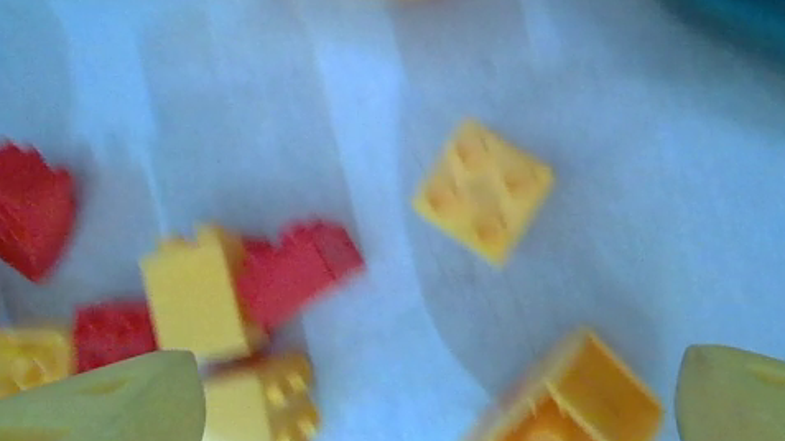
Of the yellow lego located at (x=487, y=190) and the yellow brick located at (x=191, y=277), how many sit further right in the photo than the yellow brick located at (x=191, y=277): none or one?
one

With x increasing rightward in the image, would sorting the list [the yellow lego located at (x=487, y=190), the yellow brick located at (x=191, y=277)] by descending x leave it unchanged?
yes

